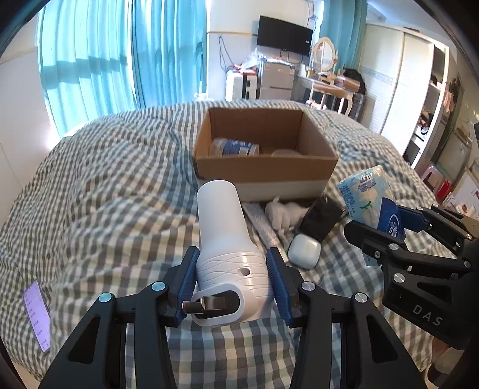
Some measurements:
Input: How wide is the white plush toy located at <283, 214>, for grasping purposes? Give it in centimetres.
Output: 5.6 cm
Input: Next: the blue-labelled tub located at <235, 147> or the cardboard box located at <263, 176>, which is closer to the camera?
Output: the cardboard box
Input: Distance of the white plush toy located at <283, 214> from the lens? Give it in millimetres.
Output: 279 mm
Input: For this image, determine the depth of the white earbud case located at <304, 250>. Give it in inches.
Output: 9.9 in
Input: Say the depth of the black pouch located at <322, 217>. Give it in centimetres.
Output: 26.4 cm
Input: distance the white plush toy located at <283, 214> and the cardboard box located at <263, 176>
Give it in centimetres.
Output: 6.7 cm
